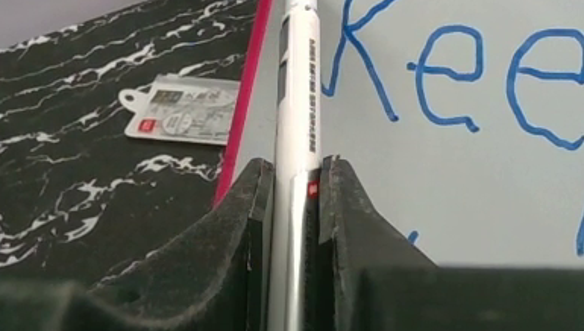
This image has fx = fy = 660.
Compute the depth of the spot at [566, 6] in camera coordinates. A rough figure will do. approximately 23 centimeters
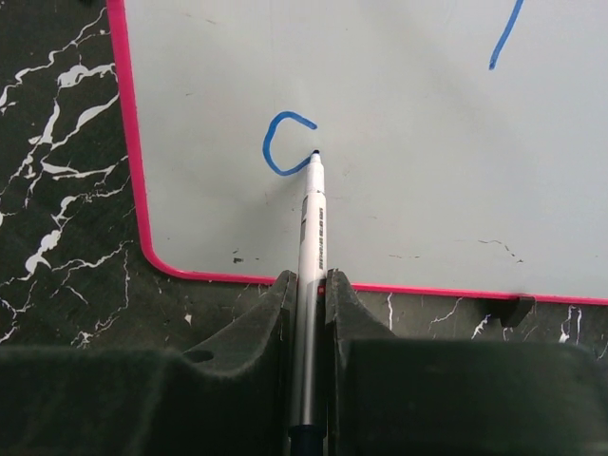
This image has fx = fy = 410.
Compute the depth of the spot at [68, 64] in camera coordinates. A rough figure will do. approximately 29 centimeters
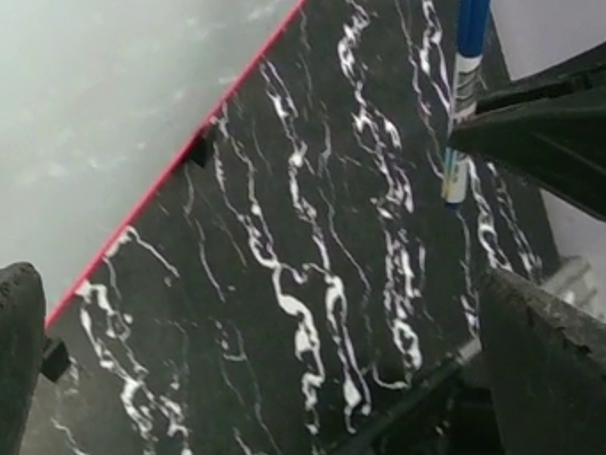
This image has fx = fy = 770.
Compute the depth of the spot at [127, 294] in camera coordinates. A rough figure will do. approximately 44 centimeters
